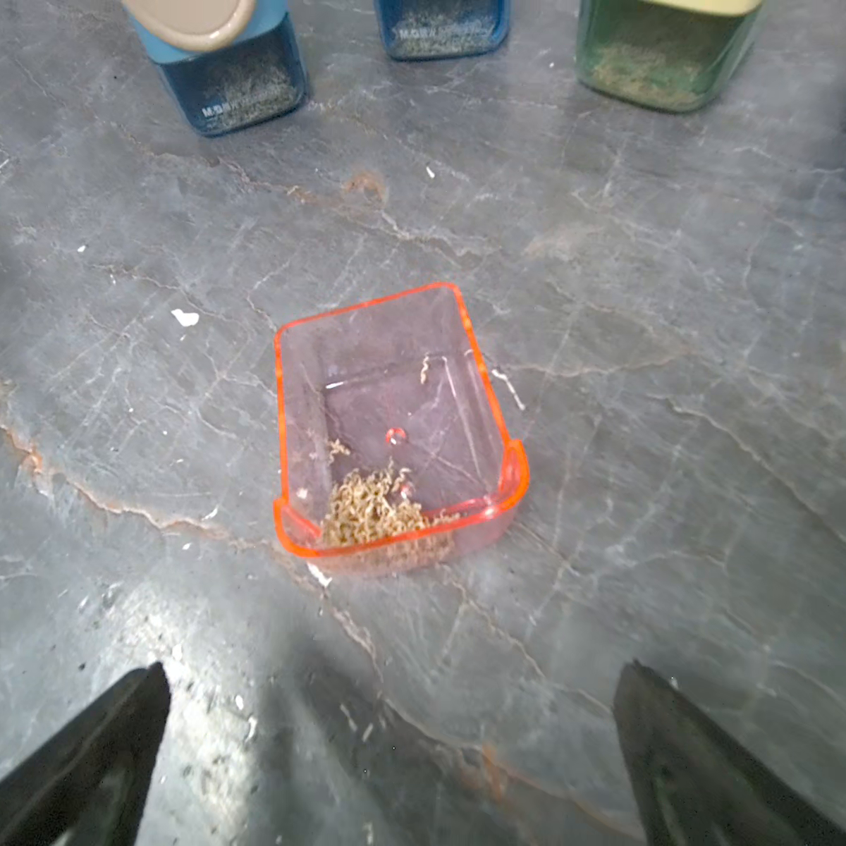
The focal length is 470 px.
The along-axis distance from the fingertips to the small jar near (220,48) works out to one hundred forty-nine millimetres.
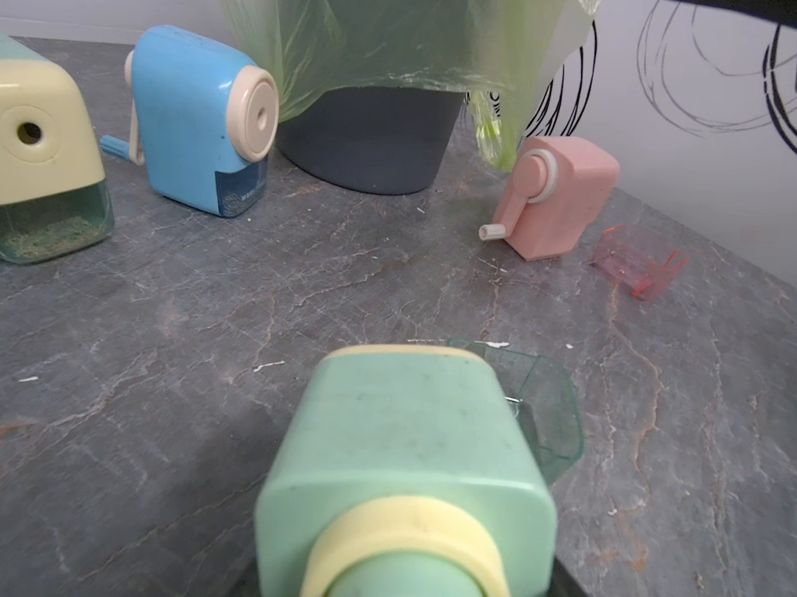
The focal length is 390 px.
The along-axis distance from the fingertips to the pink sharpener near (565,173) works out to two hundred thirty-five millimetres.
